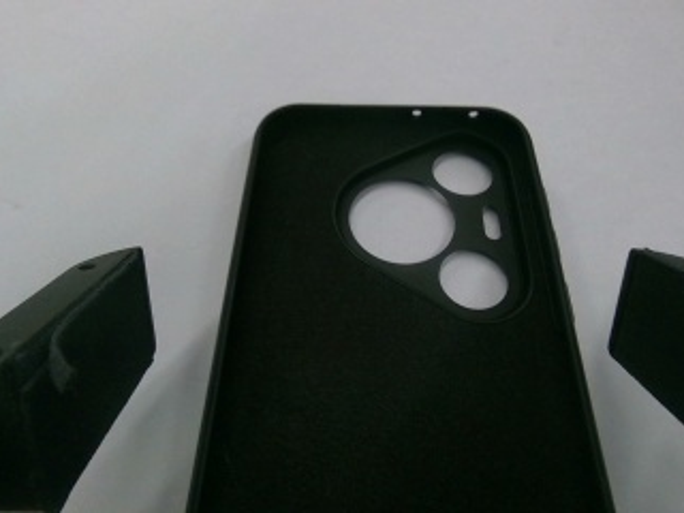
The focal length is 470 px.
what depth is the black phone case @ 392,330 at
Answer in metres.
about 0.110 metres
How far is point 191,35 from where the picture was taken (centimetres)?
about 17.6 centimetres
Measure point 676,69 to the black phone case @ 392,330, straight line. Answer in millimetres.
about 149 millimetres
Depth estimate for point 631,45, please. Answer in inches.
about 6.9 inches
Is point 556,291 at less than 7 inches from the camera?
yes
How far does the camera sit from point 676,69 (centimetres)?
about 16.8 centimetres
